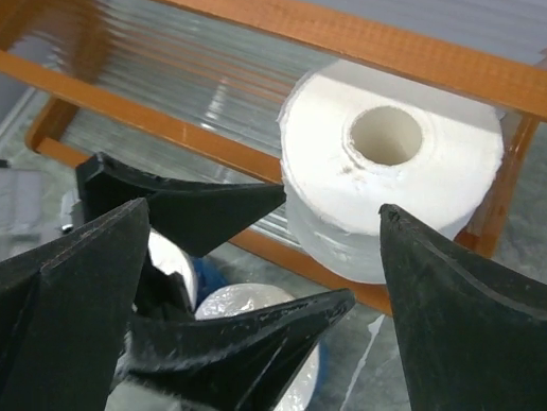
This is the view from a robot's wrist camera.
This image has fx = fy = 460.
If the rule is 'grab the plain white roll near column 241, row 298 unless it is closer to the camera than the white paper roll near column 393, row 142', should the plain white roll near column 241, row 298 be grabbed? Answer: Yes.
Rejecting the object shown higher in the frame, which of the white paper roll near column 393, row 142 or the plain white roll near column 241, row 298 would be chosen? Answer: The plain white roll.
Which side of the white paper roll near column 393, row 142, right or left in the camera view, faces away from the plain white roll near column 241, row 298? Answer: Right.
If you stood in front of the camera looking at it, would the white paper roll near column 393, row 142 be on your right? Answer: No.
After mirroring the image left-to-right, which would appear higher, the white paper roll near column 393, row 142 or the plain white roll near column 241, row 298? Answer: The white paper roll.
